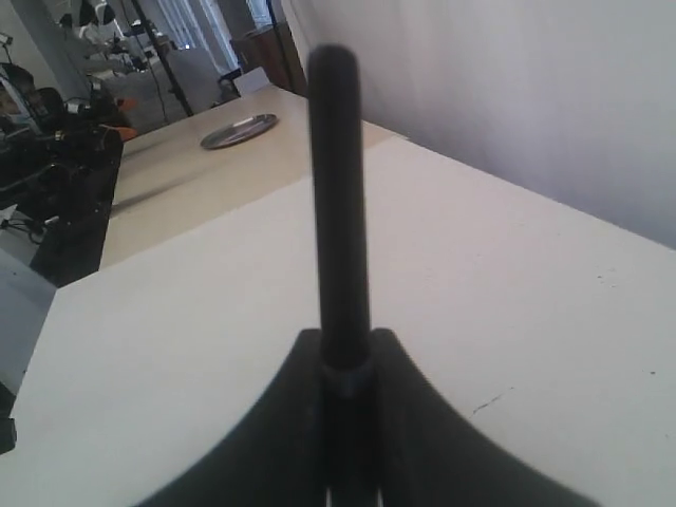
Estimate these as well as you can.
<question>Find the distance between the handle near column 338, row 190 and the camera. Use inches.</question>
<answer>Along the camera's viewing axis, the handle near column 338, row 190 is 3.6 inches out.</answer>
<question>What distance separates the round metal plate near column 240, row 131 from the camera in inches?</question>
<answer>The camera's distance to the round metal plate near column 240, row 131 comes out to 69.8 inches.</answer>
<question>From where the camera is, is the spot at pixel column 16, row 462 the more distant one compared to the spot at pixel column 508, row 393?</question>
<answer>Yes</answer>
